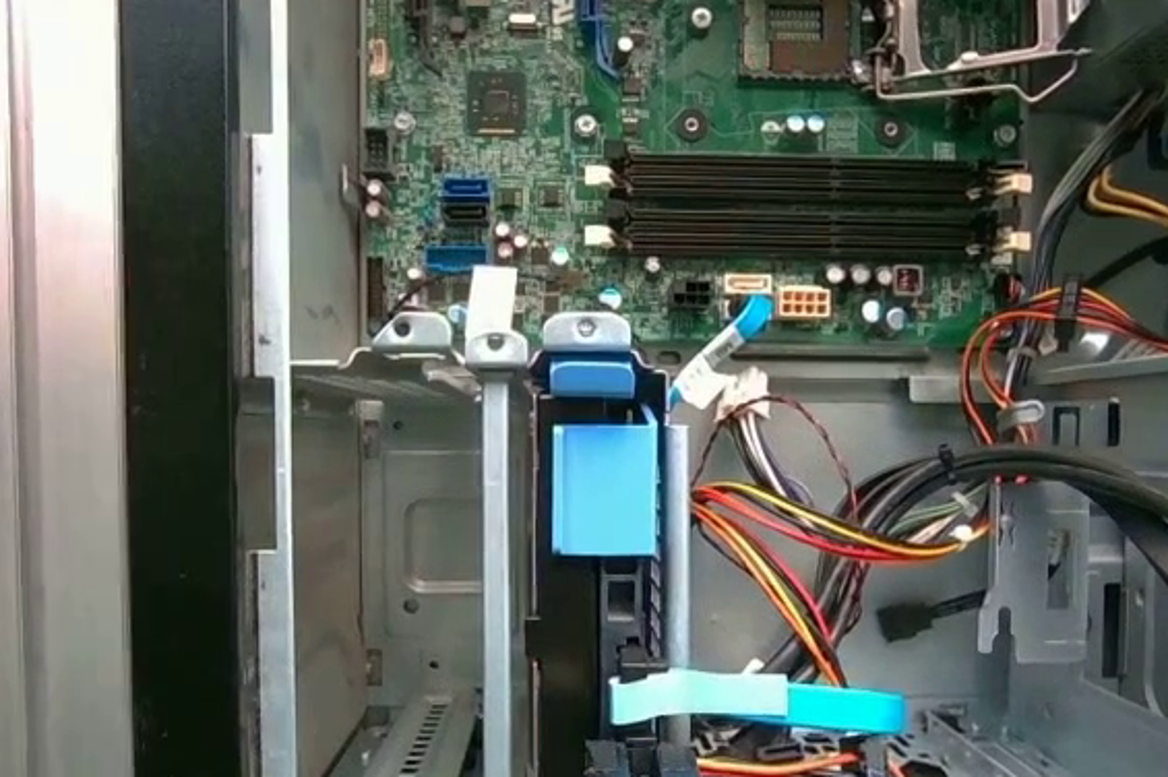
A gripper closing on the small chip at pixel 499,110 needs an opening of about 0.021 meters.
